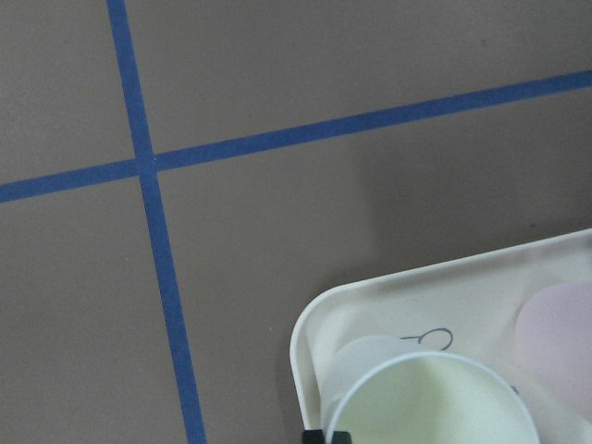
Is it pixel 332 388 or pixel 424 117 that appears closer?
pixel 332 388

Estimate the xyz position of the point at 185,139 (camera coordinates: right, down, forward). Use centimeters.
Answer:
(-6.2, -4.8, 24.1)

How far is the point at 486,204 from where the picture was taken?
0.244m

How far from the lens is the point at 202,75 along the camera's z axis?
244 mm

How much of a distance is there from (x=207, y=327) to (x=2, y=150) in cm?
15.0

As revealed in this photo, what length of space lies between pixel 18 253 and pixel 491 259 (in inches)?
10.18

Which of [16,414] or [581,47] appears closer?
[16,414]

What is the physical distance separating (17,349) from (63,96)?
0.140 metres

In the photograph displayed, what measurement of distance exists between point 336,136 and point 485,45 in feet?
0.339

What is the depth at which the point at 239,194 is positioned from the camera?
0.240 m

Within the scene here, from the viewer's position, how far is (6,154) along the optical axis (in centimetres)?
23.7

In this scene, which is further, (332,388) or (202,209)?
(202,209)

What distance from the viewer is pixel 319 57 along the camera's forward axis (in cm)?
24.7

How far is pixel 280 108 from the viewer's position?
9.60 inches

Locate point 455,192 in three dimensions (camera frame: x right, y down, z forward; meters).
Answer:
(0.090, -0.018, 0.244)

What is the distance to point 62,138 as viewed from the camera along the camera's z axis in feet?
0.782

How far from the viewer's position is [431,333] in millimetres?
236

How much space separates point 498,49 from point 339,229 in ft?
0.463

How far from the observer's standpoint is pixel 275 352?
9.20 inches

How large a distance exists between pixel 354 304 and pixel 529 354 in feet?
0.315

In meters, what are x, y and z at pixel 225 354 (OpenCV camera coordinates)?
(-0.039, 0.070, 0.233)
